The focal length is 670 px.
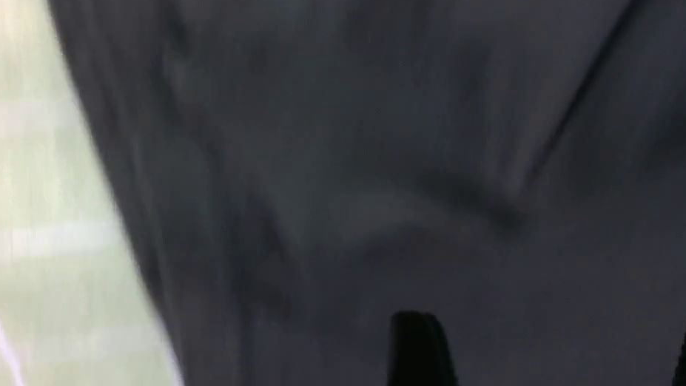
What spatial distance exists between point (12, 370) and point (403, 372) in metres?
0.156

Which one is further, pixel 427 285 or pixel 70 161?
pixel 427 285

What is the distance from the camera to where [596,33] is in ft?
0.598

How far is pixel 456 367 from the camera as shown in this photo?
224 millimetres

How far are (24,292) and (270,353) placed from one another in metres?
0.076

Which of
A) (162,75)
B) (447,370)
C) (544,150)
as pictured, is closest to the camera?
(447,370)

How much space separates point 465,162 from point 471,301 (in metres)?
0.048

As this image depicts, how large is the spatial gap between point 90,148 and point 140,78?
2.5 centimetres

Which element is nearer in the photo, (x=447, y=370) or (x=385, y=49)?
(x=447, y=370)

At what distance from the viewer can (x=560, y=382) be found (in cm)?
23.2

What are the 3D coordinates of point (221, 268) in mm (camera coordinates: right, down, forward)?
(-36, 23, 196)

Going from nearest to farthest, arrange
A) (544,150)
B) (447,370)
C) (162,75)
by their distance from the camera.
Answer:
(447,370) → (162,75) → (544,150)

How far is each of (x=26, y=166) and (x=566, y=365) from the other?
0.595 feet

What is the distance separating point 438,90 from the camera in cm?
18.1

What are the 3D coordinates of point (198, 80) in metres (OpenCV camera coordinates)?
(-0.037, -0.029, 0.172)

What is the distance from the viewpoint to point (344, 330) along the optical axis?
8.30 inches

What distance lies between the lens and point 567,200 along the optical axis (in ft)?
0.661

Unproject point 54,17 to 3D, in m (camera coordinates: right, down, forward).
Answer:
(-0.071, -0.043, 0.162)

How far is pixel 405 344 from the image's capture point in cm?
10.5

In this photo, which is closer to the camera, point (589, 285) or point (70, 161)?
point (70, 161)

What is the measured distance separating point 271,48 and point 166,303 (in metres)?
0.084

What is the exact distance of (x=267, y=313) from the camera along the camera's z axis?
20.4 cm

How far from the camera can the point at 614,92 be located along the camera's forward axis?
19.0 cm
